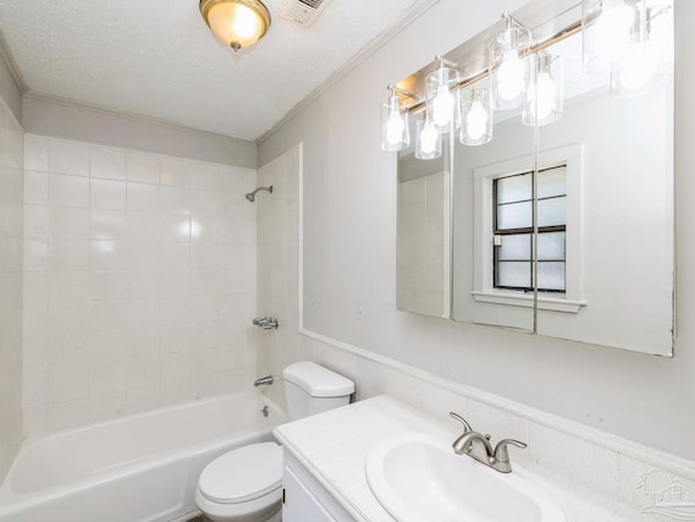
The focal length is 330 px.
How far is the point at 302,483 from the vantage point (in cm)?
99

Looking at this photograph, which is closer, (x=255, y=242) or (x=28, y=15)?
(x=28, y=15)

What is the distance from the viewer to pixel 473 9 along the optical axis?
3.73ft

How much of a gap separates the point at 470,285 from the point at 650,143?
566 mm

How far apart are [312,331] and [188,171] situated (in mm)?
1507

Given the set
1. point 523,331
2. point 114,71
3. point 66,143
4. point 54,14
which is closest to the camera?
point 523,331

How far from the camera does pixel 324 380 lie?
5.17 ft

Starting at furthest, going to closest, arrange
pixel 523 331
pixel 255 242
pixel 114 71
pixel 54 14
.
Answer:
pixel 255 242, pixel 114 71, pixel 54 14, pixel 523 331

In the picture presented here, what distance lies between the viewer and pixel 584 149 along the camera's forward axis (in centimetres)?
87

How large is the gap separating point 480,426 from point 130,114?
263 centimetres

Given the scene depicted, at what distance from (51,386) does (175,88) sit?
1.93 metres

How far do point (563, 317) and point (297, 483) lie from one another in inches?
35.8

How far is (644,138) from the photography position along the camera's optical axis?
0.78 metres

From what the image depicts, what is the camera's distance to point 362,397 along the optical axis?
1557 mm

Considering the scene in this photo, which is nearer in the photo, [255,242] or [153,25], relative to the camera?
[153,25]

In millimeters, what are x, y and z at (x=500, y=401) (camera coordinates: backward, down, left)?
(-1041, 432, -466)

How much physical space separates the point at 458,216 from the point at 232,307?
1967 mm

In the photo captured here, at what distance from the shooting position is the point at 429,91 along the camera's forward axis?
1.23 metres

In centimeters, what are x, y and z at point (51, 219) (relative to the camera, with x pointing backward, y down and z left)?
(-192, -25, 180)

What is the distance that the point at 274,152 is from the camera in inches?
95.7

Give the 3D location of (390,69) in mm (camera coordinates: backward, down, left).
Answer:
(-1454, -836, -183)

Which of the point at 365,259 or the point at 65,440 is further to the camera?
the point at 65,440

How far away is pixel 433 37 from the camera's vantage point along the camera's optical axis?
1.28 metres
